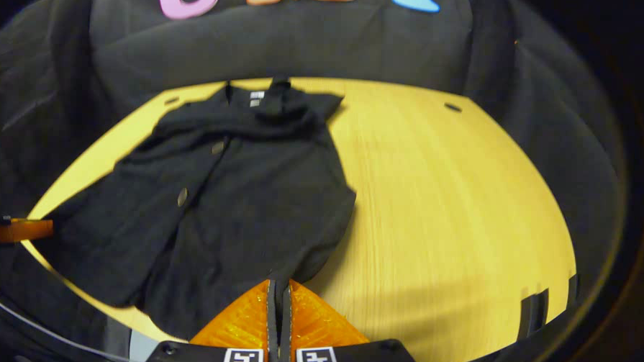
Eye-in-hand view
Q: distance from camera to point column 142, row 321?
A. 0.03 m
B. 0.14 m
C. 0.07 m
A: B.
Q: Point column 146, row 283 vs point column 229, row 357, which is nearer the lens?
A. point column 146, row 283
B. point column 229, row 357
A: B.
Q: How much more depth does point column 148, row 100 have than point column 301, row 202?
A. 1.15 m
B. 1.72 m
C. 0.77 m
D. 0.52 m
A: D.
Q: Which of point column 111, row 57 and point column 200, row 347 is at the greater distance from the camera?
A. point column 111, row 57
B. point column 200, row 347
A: A.
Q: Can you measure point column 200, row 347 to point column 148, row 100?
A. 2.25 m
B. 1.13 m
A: B.
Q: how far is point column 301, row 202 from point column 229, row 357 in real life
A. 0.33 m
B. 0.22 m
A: B.
